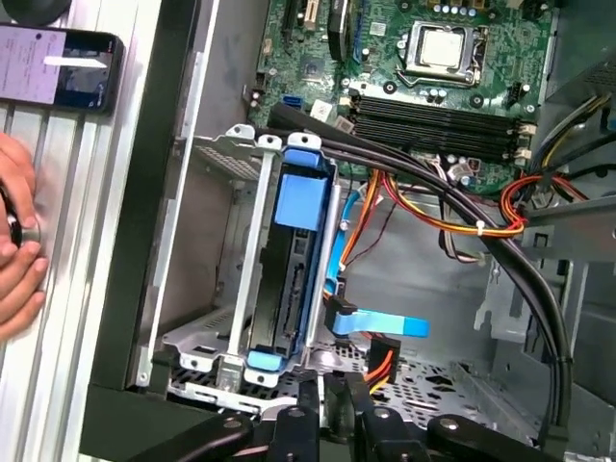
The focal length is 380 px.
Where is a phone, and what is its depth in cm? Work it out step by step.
Position in the image: (63, 81)
Edges: (55, 106), (62, 29)
Size in the image = sqrt((62 - 55)^2 + (106 - 29)^2) = 77 px
True size ≈ 7.7 cm
Distance from the camera = focal length * true size / size in the image = 380 * 7.7 / 77 = 38.0 cm
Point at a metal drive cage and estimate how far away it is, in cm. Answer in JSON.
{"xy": [226, 290], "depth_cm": 35.5}
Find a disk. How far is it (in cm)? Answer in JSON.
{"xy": [294, 206], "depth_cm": 19.6}
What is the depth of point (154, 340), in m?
0.19
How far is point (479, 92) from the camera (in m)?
0.33
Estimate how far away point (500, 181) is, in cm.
32.3
